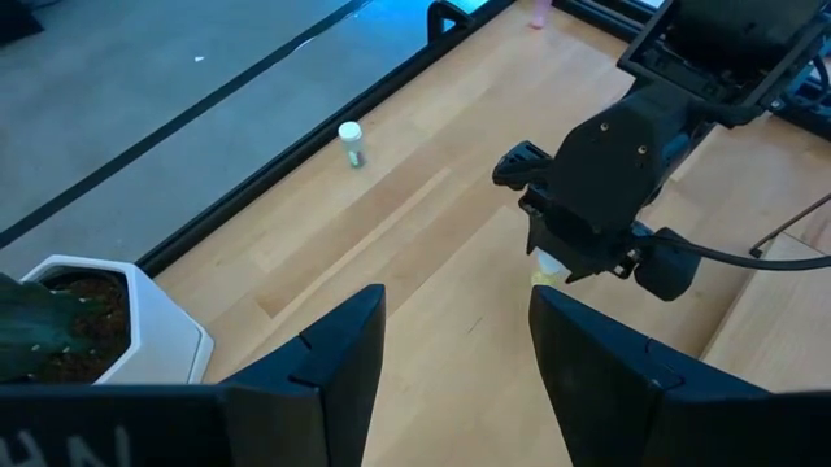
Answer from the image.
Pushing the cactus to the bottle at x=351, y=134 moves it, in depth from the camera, farther
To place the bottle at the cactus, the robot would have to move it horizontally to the left in the image.
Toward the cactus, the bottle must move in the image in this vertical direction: down.
